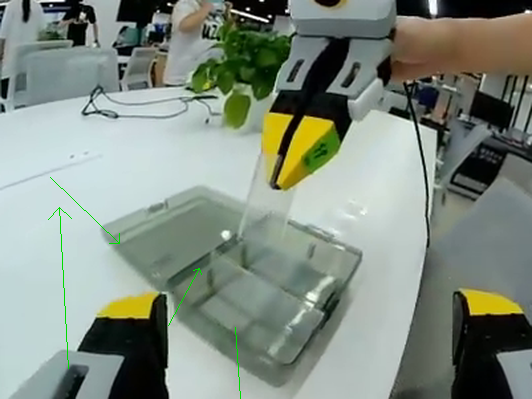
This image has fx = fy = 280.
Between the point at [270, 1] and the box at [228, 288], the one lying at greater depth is the point at [270, 1].
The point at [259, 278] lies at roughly 11.4 inches from the camera.
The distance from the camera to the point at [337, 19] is 6.6 inches.
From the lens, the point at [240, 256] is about 11.6 inches away.
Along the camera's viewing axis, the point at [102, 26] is 142.7 inches out.
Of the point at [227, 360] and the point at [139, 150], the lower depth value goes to the point at [227, 360].
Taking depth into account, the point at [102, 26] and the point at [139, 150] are 196.7 inches apart.
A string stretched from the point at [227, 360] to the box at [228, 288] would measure 3.2 inches.
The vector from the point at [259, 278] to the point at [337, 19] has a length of 10.0 inches.
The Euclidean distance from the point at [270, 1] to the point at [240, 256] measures 236.4 inches.
